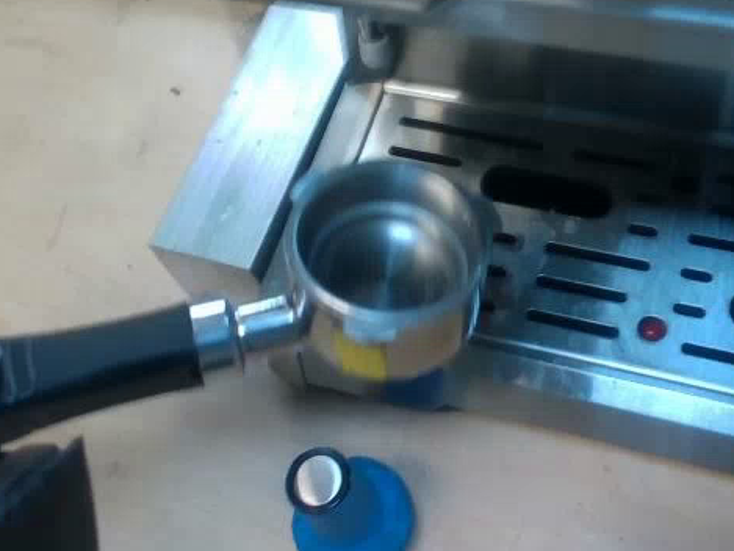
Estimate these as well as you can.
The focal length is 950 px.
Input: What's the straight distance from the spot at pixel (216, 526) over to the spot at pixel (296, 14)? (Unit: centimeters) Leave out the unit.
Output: 24.6
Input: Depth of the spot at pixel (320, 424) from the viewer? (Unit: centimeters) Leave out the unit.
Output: 42.9
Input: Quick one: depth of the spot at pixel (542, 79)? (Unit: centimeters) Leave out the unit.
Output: 40.0
